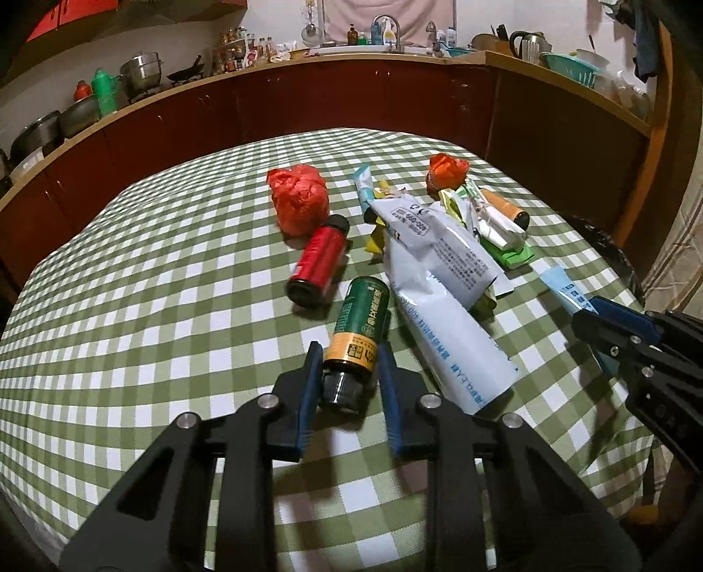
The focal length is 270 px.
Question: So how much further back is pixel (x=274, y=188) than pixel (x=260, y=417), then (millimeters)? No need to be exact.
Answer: 125

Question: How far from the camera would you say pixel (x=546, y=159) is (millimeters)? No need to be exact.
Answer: 536

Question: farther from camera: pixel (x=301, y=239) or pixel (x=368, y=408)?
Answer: pixel (x=301, y=239)

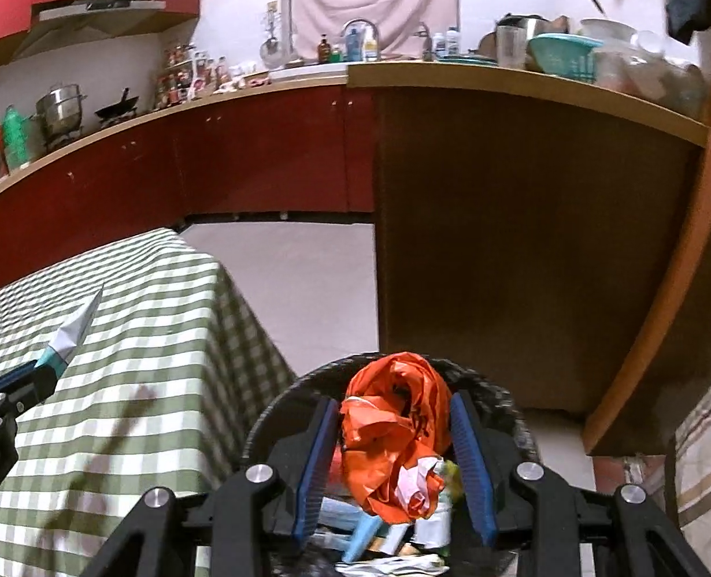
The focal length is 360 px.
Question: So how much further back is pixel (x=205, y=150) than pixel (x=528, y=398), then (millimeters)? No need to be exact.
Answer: 1023

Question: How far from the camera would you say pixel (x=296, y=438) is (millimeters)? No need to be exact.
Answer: 92

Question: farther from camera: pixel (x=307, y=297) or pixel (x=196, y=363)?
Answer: pixel (x=307, y=297)

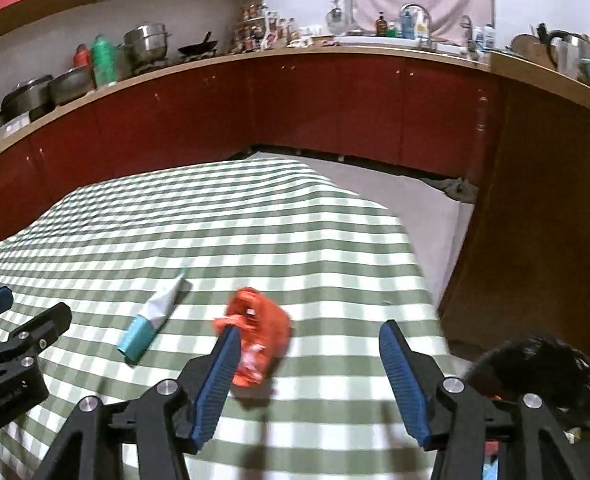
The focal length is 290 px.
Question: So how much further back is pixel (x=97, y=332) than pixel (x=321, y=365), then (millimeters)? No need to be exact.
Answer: 35

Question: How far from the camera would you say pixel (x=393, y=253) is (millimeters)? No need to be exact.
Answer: 233

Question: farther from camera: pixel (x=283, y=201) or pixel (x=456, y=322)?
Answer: pixel (x=456, y=322)

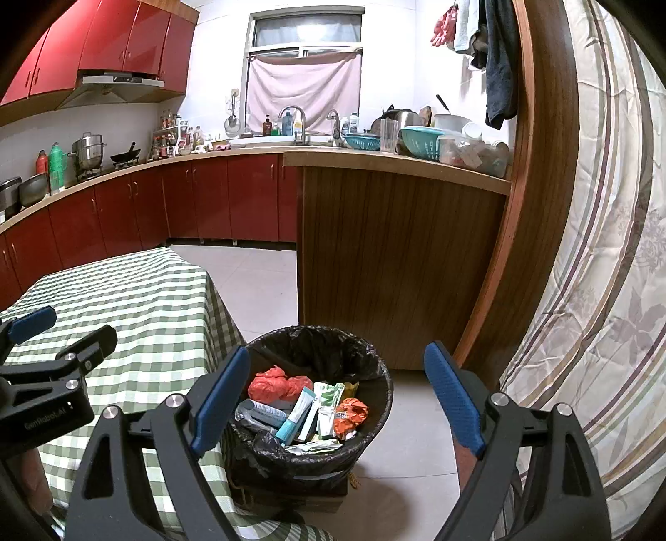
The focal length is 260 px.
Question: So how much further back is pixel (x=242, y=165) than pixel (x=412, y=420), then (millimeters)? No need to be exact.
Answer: 796

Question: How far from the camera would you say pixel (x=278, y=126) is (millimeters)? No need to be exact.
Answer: 1931

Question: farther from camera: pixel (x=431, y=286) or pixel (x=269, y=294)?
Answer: pixel (x=269, y=294)

